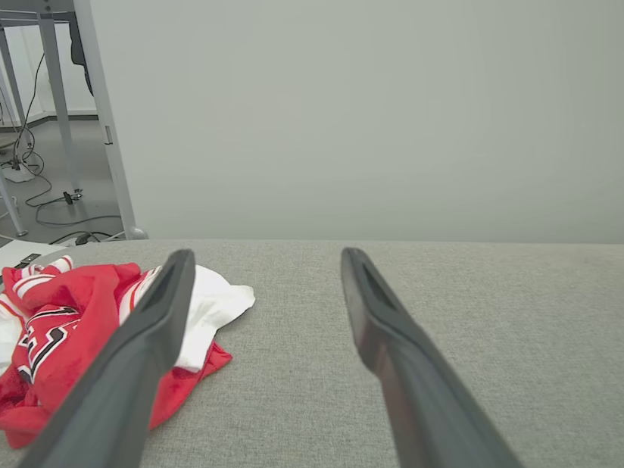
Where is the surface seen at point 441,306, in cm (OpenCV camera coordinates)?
(11.9, 6.7, 36.4)

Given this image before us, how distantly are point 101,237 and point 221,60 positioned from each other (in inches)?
32.99

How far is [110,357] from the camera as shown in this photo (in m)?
0.064

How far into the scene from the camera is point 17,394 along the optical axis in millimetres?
217

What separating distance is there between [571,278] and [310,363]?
0.311 metres

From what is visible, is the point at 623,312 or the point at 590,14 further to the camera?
the point at 590,14

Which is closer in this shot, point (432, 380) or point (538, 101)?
point (432, 380)

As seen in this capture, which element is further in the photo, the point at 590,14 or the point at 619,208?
the point at 619,208

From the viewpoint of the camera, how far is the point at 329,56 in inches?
22.68

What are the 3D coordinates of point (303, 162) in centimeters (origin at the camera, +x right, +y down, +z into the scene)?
(-1.7, -12.8, 66.1)

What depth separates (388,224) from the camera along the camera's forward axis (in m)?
0.719

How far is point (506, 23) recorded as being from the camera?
0.559 metres

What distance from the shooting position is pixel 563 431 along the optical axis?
0.851 feet

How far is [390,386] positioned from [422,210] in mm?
656

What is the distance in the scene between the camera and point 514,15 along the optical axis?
1.817 feet

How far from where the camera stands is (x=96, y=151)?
2038 mm

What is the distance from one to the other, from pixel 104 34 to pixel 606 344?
74.6 centimetres
